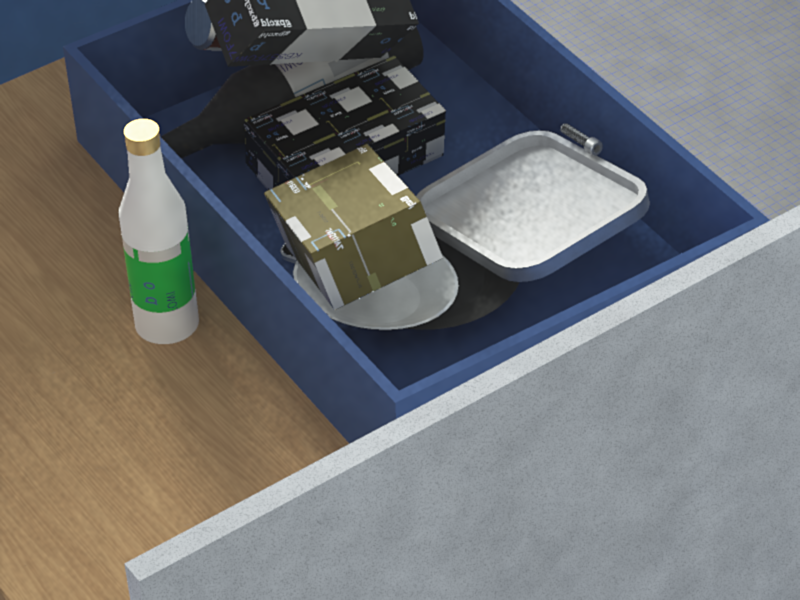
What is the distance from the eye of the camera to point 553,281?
94.46 inches

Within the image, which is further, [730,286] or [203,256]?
[203,256]

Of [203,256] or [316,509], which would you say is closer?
[316,509]

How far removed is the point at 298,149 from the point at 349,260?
0.858 feet

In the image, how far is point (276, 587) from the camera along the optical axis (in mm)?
1846

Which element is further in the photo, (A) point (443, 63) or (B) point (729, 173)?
(B) point (729, 173)

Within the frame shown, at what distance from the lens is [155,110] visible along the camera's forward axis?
260.3 centimetres

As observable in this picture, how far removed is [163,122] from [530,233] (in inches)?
17.64

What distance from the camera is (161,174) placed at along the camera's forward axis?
2.25m

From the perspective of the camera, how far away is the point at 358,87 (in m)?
2.51

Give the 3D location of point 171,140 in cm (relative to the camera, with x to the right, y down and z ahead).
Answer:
(-22.4, -15.7, 250.1)

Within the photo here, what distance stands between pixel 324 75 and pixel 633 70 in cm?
140.9

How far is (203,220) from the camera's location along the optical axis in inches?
92.57

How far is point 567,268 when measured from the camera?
2412 millimetres

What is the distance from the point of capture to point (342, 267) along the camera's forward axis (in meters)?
2.22

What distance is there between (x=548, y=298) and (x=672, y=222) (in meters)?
0.14

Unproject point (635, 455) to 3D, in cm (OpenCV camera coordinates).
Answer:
(18.8, 12.4, 203.4)
